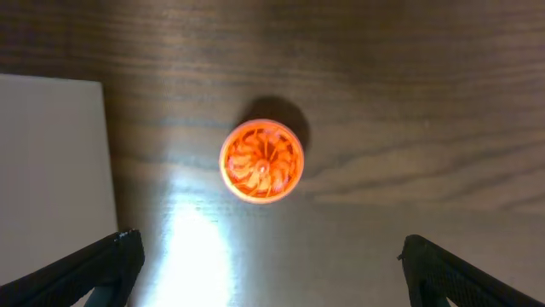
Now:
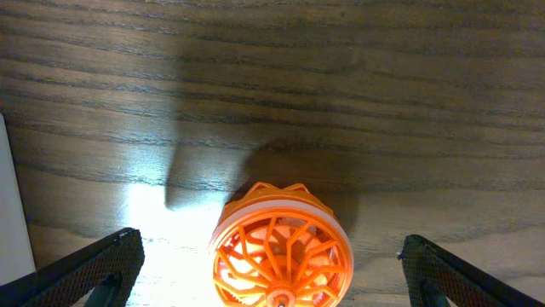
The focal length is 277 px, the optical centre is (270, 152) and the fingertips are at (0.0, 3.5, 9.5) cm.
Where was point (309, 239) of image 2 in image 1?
[277, 142]
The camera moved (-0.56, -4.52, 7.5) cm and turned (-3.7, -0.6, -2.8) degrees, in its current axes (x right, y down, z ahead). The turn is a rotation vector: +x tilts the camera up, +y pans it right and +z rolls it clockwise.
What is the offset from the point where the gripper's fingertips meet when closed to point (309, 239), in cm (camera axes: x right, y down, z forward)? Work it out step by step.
In image 1: (277, 142)
Lens distortion: small
Corrected for the turn = (277, 142) rotated by (3.7, 0.6, 2.8) degrees = (281, 124)
Disparity in y = 124 - 239 = -115 px
Pixels from centre = 124 - 152 = -28 px
Depth = (focal length * move down - pixels from centre * move ahead) / disparity = (277 * (-4.52) - (-28) * 7.5) / (-115) = (-1252.04 - (-210)) / (-115) = -1042.04 / (-115) = 9.1 cm
Right of the camera = (x - centre x) * depth / focal length = (309 - 270) * 9.1 / 277 = 1.3 cm
Down from the camera = (y - centre y) * depth / focal length = (239 - 152) * 9.1 / 277 = 2.9 cm
Offset = (right, down, depth) - fingertips = (1.3, 2.9, 9.1) - (0.0, 3.5, 9.5) = (1.3, -0.6, -0.4) cm
Between the fingers? yes
